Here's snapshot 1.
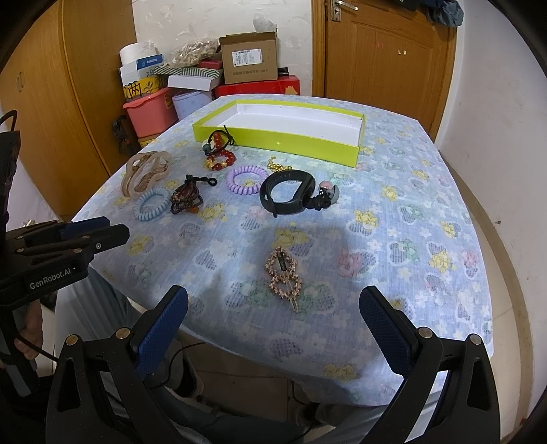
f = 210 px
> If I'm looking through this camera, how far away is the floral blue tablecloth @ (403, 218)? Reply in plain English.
In this image, the depth of the floral blue tablecloth @ (403, 218) is roughly 0.203 m.
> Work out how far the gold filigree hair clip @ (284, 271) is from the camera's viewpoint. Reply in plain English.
The z-distance from the camera to the gold filigree hair clip @ (284, 271) is 0.171 m.
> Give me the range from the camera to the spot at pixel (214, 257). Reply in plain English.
The range from the camera to the spot at pixel (214, 257) is 0.184 m.
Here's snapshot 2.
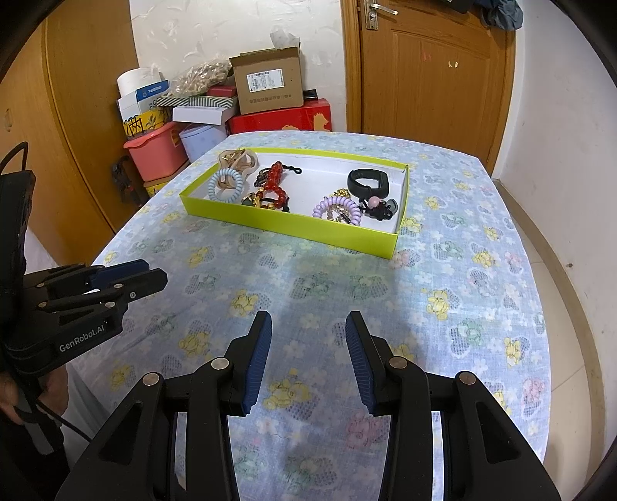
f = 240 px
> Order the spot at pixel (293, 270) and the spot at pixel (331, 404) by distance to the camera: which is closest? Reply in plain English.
In the depth comparison of the spot at pixel (293, 270) and the spot at pixel (331, 404), the closer one is the spot at pixel (331, 404).
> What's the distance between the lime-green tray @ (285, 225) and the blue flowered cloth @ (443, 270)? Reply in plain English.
The distance from the lime-green tray @ (285, 225) to the blue flowered cloth @ (443, 270) is 0.167 m.
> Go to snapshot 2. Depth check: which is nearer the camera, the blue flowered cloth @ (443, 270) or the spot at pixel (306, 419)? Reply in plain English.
Weighing the blue flowered cloth @ (443, 270) against the spot at pixel (306, 419) for camera distance, the nearer is the spot at pixel (306, 419).
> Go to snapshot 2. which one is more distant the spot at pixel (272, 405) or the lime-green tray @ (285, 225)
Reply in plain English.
Of the spot at pixel (272, 405) and the lime-green tray @ (285, 225), the camera is farther from the lime-green tray @ (285, 225).
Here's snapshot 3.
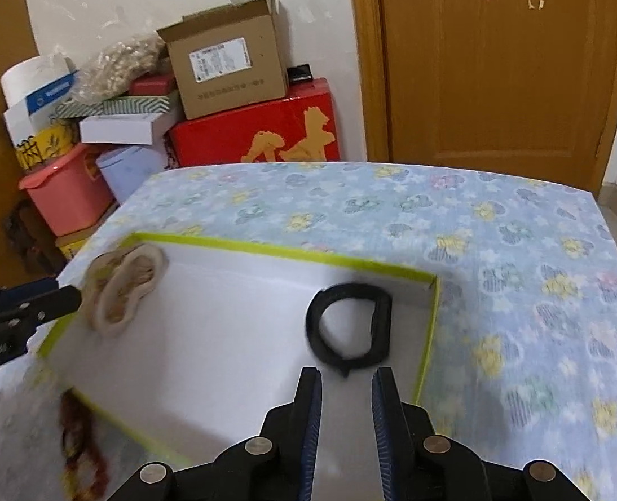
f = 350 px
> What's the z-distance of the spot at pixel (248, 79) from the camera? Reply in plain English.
The camera sees the spot at pixel (248, 79) at a depth of 0.718 m.
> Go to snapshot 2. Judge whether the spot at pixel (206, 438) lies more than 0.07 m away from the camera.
no
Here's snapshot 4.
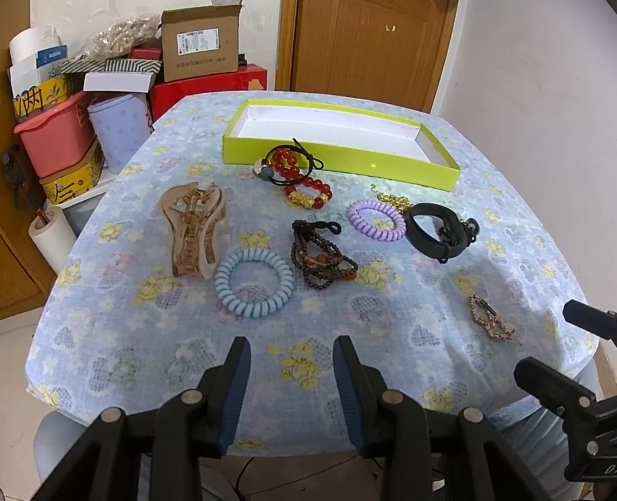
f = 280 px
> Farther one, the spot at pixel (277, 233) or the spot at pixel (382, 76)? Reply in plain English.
Depth comparison of the spot at pixel (277, 233) and the spot at pixel (382, 76): the farther is the spot at pixel (382, 76).
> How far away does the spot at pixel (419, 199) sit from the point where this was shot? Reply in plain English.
The camera depth at the spot at pixel (419, 199) is 0.288 m.
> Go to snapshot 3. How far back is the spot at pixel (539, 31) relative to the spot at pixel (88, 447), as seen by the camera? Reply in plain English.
From the viewpoint, the spot at pixel (539, 31) is farther than the spot at pixel (88, 447) by approximately 0.490 m.
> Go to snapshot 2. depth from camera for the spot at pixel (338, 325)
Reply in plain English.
The camera sees the spot at pixel (338, 325) at a depth of 0.182 m.
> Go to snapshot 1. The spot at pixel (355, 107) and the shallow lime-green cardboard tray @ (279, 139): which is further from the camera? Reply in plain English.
When the spot at pixel (355, 107) and the shallow lime-green cardboard tray @ (279, 139) are compared by camera distance, the farther is the spot at pixel (355, 107).
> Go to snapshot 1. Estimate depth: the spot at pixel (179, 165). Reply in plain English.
The spot at pixel (179, 165) lies at roughly 0.293 m from the camera.
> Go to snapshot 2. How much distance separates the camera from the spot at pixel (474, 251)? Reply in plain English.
Measured from the camera, the spot at pixel (474, 251) is 0.217 m away.
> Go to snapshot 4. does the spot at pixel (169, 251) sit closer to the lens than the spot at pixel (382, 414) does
no
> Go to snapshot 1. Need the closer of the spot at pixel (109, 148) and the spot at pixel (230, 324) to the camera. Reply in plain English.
Looking at the spot at pixel (109, 148) and the spot at pixel (230, 324), the camera sits closer to the spot at pixel (230, 324).
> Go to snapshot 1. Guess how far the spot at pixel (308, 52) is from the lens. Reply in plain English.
The spot at pixel (308, 52) lies at roughly 0.775 m from the camera.
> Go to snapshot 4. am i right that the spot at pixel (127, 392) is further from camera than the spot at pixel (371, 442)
yes
